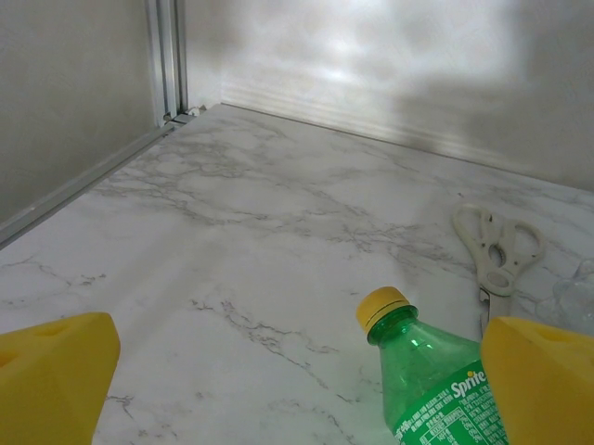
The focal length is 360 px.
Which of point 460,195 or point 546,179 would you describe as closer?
point 460,195

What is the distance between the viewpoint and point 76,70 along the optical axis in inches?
14.37

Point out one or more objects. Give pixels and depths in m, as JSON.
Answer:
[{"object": "green Sprite bottle", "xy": [436, 389], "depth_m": 0.149}]

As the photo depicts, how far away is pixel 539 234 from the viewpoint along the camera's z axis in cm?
34.1

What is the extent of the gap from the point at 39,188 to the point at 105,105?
12.3cm

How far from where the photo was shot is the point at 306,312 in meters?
0.240

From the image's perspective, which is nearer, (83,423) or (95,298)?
(83,423)

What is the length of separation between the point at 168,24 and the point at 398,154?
333 millimetres

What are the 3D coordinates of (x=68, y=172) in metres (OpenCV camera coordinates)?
(-0.243, -0.051, 0.385)

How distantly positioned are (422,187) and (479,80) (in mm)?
147

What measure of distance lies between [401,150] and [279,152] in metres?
0.160

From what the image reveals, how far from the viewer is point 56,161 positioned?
367 millimetres

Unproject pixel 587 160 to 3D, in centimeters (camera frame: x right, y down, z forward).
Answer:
(35.0, -7.2, 43.3)

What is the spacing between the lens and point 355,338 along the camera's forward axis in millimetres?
229

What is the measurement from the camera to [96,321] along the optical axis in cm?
8.7

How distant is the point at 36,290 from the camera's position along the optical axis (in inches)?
8.92

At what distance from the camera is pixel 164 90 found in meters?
0.503

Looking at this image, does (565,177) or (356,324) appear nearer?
(356,324)
